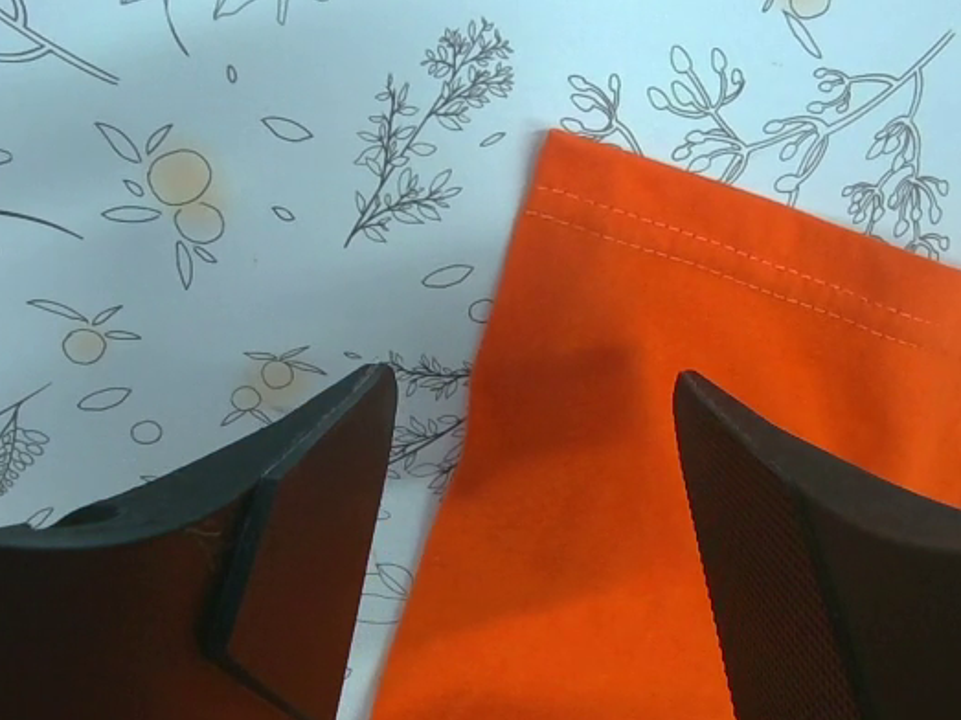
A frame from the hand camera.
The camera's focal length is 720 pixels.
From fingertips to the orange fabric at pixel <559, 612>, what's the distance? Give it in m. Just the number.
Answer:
0.070
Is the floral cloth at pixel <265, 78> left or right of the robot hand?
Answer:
left
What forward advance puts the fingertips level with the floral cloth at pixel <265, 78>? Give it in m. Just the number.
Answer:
0.046
